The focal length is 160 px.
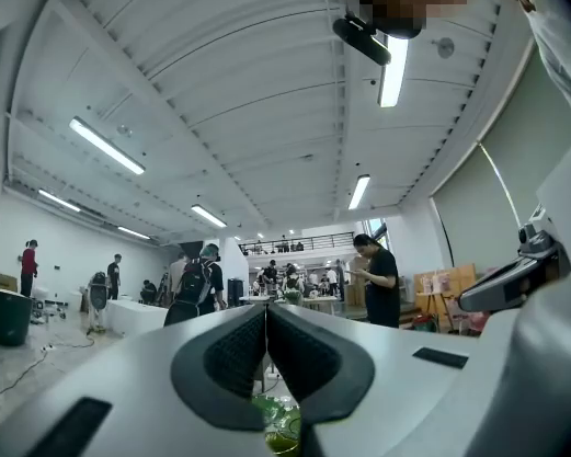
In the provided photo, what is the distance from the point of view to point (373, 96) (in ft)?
4.870

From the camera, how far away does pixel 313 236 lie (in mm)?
5397

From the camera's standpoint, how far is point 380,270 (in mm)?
1301

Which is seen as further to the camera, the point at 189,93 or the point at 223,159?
the point at 223,159

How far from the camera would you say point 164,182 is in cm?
251.5

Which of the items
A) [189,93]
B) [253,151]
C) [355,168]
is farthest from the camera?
[355,168]

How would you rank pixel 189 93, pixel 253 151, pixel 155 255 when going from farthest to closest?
pixel 155 255, pixel 253 151, pixel 189 93

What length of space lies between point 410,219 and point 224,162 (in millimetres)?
4572

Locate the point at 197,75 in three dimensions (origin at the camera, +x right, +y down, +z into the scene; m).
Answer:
(-0.785, -1.463, 1.079)

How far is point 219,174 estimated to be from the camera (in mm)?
2407

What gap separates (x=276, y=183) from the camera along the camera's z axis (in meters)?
3.041

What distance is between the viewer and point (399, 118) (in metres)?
1.750

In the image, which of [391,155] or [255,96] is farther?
[391,155]

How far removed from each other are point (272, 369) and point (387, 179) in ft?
12.486

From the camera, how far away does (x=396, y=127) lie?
1.900 meters

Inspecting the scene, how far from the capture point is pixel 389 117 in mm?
1747

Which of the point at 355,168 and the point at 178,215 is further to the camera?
the point at 178,215

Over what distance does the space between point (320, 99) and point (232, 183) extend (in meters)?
1.915

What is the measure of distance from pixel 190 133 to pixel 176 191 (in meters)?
1.616

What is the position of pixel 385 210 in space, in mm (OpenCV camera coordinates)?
(2789, -471, 4341)

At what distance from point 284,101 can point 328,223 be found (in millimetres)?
3471

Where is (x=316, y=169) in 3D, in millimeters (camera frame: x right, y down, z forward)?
(532, -999, 2720)

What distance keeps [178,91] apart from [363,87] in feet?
6.359
